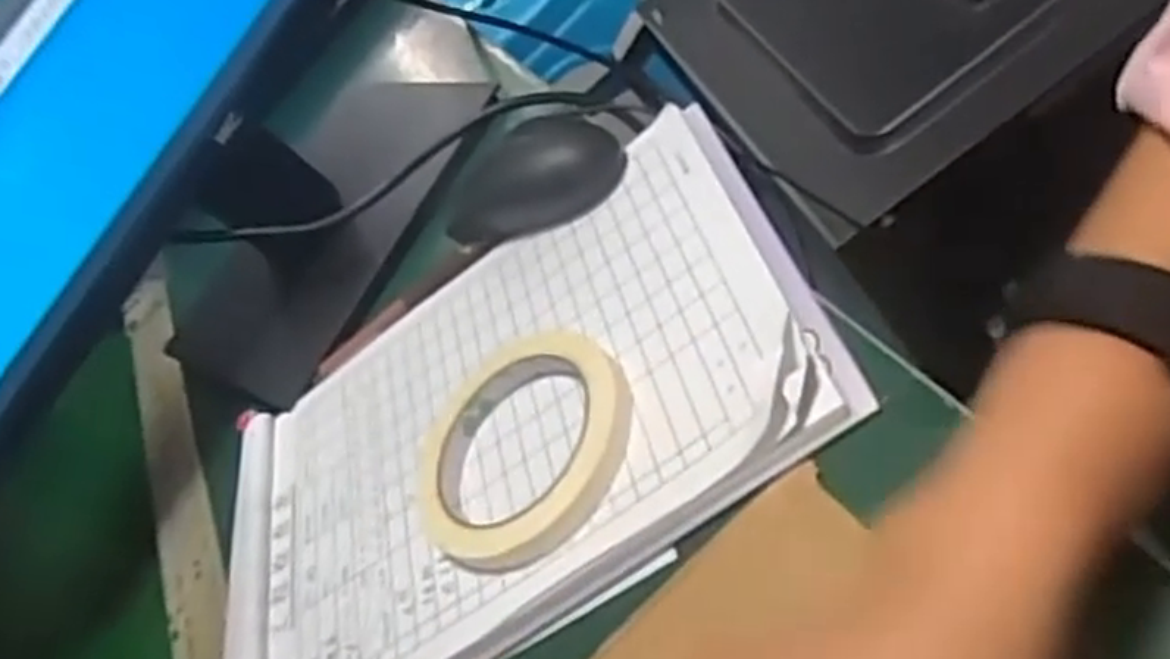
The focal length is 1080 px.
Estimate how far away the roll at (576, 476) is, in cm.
44.8
